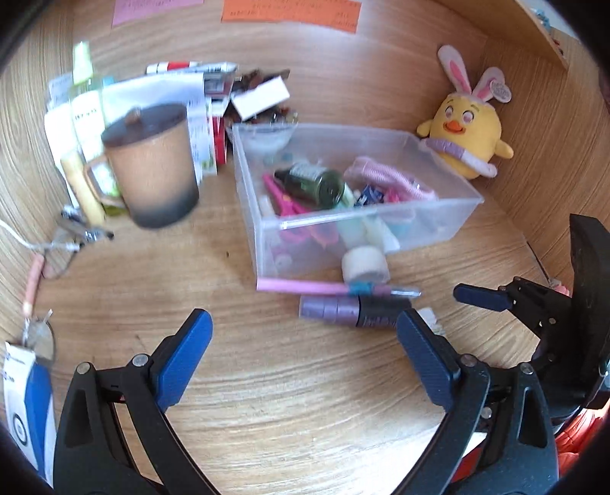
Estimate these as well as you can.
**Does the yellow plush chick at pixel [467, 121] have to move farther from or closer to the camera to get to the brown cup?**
Closer

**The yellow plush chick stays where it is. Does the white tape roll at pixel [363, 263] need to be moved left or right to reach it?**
Right

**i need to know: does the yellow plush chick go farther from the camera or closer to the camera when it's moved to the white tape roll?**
Closer

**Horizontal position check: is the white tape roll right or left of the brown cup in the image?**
Right

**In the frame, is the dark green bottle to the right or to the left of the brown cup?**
Right

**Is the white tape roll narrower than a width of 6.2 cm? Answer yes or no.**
Yes

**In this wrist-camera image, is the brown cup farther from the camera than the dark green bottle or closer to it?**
Closer

